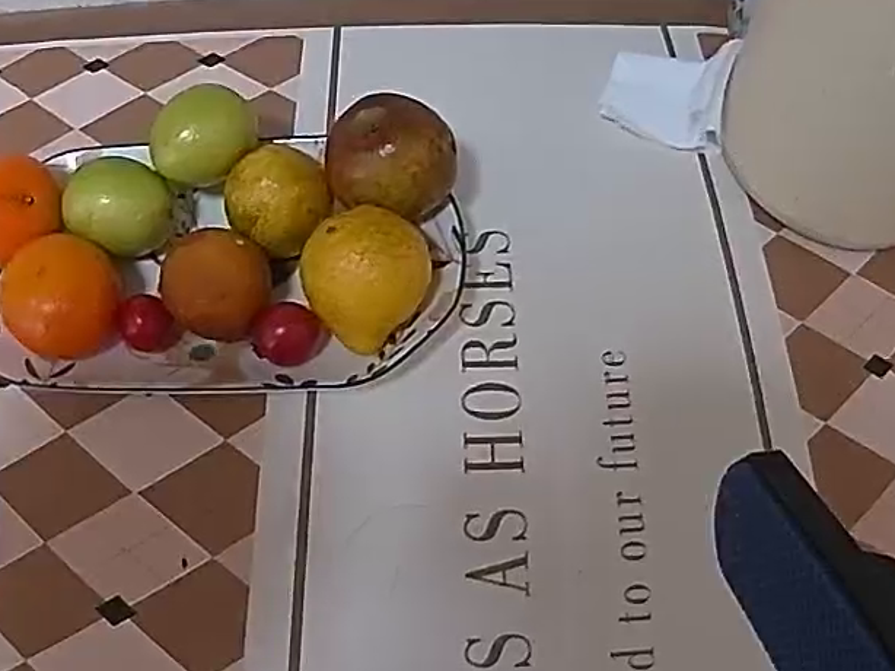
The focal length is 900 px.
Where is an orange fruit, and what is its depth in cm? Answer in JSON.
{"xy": [60, 288], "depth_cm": 41.8}
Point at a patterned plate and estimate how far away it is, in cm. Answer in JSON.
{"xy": [197, 366], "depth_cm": 43.6}
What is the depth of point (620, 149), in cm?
52.1
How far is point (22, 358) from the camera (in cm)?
43.7
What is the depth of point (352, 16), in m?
0.609
